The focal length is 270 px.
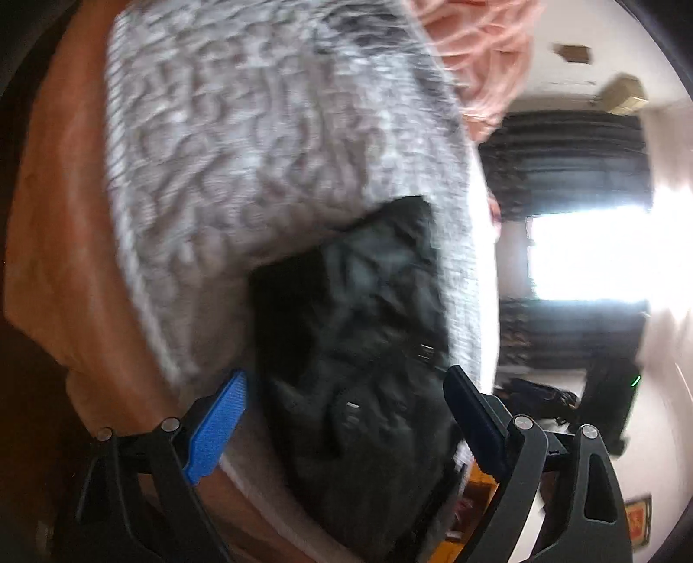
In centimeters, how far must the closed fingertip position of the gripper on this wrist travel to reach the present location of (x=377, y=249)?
6.7

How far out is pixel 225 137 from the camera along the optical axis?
0.353ft

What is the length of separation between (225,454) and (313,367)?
6.7 cm

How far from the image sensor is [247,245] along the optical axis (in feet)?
0.407

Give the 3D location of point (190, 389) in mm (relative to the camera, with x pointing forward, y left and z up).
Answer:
(99, 70, -42)

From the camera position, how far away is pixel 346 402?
0.469ft

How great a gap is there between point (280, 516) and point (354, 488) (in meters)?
0.056

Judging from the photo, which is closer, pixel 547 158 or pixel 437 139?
pixel 437 139

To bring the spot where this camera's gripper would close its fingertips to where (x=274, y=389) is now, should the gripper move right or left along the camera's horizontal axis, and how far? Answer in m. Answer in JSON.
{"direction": "left", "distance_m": 0.035}

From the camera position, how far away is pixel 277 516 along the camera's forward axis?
0.421ft

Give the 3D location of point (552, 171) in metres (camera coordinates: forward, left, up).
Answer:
(2.082, -2.319, 1.395)

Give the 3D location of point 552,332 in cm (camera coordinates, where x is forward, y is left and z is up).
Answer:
(275.9, -275.7, -50.2)

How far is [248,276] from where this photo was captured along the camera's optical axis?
0.411 feet

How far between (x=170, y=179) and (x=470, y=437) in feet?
0.511

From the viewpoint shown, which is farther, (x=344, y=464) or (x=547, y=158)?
(x=547, y=158)

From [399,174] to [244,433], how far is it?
0.248m

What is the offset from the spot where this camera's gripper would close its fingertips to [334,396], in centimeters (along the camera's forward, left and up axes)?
(0.8, 0.6, -2.1)

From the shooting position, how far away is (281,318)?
0.121 m

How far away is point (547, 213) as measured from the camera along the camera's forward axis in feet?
7.556

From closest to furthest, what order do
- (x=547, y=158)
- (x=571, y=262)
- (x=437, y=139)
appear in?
(x=437, y=139) → (x=547, y=158) → (x=571, y=262)

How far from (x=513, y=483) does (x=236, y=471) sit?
0.131 meters

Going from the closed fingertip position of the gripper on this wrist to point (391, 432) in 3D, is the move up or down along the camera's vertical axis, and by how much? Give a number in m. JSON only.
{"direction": "down", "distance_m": 0.064}

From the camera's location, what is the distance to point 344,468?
0.141m

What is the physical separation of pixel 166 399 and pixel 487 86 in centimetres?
59.4

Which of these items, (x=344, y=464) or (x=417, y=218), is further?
(x=417, y=218)

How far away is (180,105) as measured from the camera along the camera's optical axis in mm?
84

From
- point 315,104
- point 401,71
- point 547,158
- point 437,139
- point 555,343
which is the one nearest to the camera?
point 315,104
